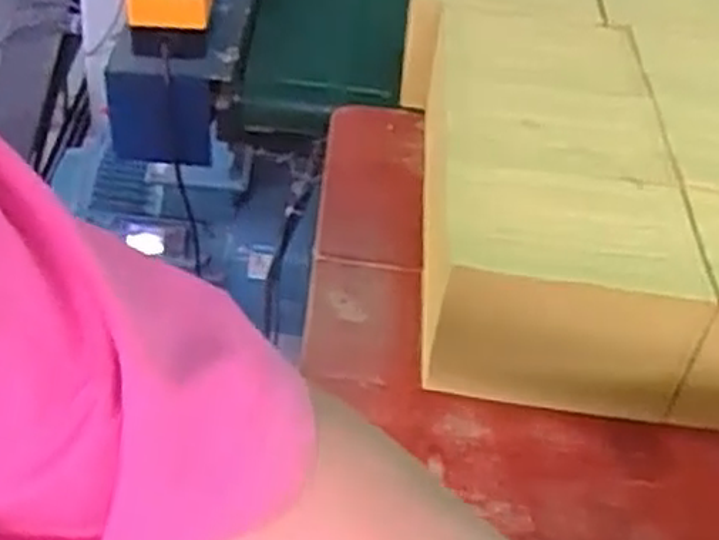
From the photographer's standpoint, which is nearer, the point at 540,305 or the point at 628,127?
the point at 540,305

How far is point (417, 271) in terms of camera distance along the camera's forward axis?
0.757 meters

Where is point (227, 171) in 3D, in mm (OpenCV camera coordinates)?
(-186, -138, 1357)

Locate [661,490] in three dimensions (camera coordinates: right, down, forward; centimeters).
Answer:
(18.9, 13.9, 63.0)

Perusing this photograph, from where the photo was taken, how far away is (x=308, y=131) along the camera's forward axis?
0.928 m

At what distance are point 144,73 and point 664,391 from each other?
512mm

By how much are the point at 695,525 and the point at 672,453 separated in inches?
2.11

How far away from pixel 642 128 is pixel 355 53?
303 millimetres

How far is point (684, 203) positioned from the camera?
26.09 inches

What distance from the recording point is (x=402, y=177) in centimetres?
83.2

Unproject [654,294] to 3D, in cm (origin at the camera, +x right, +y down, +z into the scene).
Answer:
(17.3, 1.4, 59.3)

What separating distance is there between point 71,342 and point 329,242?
0.527 metres

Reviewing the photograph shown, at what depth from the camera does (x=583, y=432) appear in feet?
2.148

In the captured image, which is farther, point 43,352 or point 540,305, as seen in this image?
point 540,305

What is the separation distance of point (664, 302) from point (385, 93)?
1.287 feet

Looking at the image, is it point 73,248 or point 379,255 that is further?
point 379,255

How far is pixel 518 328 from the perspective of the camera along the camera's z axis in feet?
1.974

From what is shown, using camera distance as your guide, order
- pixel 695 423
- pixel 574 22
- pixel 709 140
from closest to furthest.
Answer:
pixel 695 423 → pixel 709 140 → pixel 574 22

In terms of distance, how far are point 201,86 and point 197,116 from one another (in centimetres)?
3.0

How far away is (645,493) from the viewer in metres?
0.625

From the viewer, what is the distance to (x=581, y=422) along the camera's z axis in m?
0.661

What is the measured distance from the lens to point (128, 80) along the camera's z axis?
872 millimetres

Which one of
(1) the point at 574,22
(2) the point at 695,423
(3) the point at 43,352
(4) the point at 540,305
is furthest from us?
(1) the point at 574,22
